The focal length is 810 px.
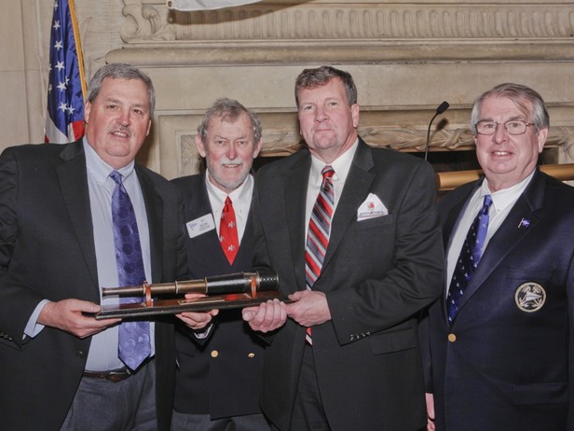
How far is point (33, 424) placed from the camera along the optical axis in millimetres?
2811

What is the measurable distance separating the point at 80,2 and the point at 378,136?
2040mm

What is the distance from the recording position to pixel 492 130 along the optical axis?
3104mm

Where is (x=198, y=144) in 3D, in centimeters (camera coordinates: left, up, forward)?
(42, 34, 385)

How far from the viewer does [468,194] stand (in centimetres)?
335

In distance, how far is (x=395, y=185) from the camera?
10.2 feet

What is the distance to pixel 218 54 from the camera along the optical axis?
4.94 metres

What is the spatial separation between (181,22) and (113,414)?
2788 mm

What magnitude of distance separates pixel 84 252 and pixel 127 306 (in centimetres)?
32

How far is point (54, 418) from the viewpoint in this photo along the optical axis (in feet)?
9.25

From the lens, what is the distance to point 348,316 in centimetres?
296

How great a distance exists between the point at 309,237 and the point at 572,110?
3076mm

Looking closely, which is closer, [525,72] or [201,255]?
[201,255]

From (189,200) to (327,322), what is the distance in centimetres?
107

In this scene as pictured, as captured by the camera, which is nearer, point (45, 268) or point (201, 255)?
point (45, 268)

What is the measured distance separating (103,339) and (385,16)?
3.16m

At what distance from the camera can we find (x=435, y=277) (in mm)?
3040

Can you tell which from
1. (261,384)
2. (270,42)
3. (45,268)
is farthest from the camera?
(270,42)

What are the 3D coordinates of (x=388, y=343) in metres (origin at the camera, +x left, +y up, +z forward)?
(-0.38, -0.49, 3.06)

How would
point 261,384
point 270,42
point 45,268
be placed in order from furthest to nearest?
point 270,42 → point 261,384 → point 45,268

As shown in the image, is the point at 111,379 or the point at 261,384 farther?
the point at 261,384

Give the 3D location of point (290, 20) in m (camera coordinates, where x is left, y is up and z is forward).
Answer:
(-0.02, 1.23, 5.11)

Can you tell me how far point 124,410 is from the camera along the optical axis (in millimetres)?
2992
